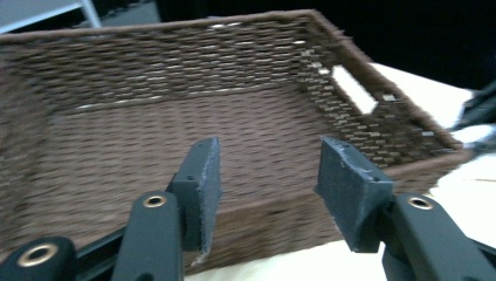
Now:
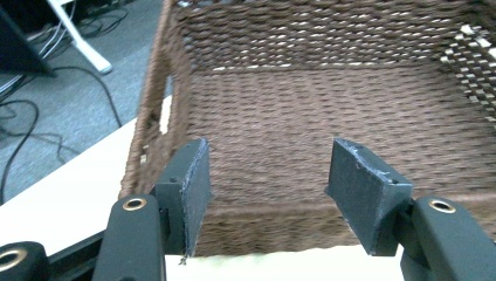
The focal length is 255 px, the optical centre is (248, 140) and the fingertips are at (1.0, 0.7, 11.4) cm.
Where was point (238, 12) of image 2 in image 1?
[79, 50]
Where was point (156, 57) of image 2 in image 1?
out of view
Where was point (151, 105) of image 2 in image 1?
out of view
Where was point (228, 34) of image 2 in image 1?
[80, 72]
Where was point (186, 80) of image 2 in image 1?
[31, 122]
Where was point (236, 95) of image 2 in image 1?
[100, 132]
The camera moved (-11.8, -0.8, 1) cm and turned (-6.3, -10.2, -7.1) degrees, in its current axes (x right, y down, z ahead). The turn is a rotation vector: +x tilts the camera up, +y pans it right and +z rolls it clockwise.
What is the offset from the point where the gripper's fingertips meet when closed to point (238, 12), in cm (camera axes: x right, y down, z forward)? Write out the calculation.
Same point in image 1: (79, 50)
Lens distortion: small
Without the rotation = (79, 50) rotated by (6.3, 10.2, 7.1) degrees = (145, 10)
Disparity in x = 145 − 238 = -93 px
Pixels from centre = 145 − 248 = -103 px
Depth = (focal length × move right − pixels from centre × move ahead) / disparity = (255 × (-11.8) − (-103) × 1) / (-93) = (-3009 − (-103)) / (-93) = -2906 / (-93) = 31.2 cm
Right of the camera ≈ -1.2 cm
Down from the camera ≈ -15.8 cm
From the fingertips = (right, down, depth) − fingertips = (-1.2, -15.8, 31.2) − (1.0, 0.7, 11.4) = (-2.2, -16.5, 19.8) cm
Between the fingers? no
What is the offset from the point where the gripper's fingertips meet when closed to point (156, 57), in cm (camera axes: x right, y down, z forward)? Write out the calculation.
Same point in image 1: out of view, so can't triangulate
Depth ≈ 23.1 cm
Right of the camera = (x − centre x) × depth / focal length = (156 − 248) × 23.1 / 255 = -8.3 cm
Down from the camera = (y − centre y) × depth / focal length = (57 − 140) × 23.1 / 255 = -7.5 cm
From the fingertips = (right, down, depth) − fingertips = (-8.3, -7.5, 23.1) − (1.0, 0.7, 11.4) = (-9.3, -8.2, 11.7) cm
Between the fingers? no
